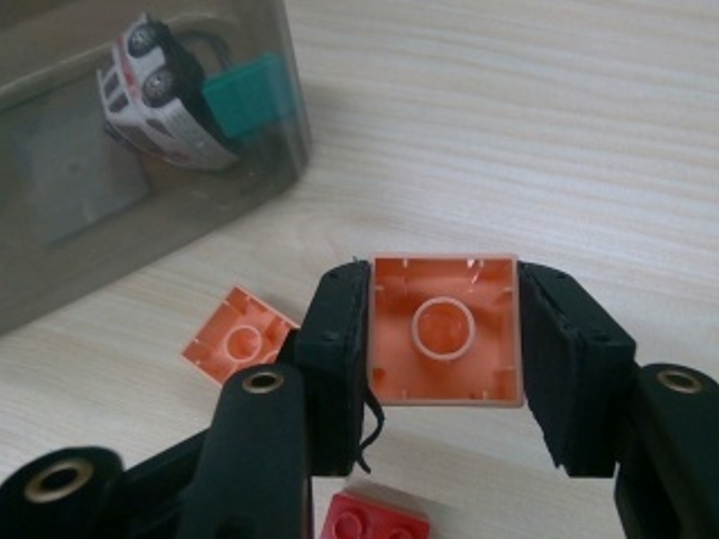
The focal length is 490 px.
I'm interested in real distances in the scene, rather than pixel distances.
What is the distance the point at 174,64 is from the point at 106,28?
10.8 centimetres

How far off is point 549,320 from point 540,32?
20.6 cm

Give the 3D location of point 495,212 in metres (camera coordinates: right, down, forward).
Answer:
(0.058, -0.024, 0.202)

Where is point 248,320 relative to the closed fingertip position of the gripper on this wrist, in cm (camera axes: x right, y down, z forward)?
(-5.8, 1.2, 6.8)

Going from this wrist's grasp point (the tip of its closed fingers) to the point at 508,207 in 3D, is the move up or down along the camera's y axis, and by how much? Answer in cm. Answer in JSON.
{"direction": "up", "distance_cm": 3.3}

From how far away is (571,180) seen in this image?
20.3 cm

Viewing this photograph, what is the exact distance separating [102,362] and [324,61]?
0.167 metres

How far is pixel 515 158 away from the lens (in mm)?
210

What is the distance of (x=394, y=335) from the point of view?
10.4 centimetres

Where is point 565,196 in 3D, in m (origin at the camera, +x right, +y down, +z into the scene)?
(0.088, -0.031, 0.201)

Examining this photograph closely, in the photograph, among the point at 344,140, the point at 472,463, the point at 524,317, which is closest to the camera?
the point at 524,317

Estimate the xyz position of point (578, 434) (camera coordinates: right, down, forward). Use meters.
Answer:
(0.035, 0.026, 0.074)

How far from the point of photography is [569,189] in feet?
0.662

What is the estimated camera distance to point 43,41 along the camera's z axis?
0.266 meters

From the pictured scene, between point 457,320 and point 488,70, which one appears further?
point 488,70

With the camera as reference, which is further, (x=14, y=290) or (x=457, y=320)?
(x=14, y=290)

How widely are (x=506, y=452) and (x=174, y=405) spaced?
12.4 centimetres

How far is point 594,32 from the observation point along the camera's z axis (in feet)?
0.755

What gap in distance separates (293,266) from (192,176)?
0.193 ft

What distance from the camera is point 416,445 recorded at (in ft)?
0.570

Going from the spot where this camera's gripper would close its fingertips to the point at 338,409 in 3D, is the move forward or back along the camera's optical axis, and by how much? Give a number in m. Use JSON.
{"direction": "back", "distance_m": 0.035}

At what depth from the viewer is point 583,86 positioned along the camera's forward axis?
0.220m

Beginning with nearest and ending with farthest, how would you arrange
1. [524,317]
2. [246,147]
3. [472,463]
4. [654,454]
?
[654,454], [524,317], [472,463], [246,147]

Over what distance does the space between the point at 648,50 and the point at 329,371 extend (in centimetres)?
23.9

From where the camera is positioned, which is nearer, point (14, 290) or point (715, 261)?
point (715, 261)

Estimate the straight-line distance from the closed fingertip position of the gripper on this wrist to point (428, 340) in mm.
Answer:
14

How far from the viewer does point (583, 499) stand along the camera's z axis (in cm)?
16.0
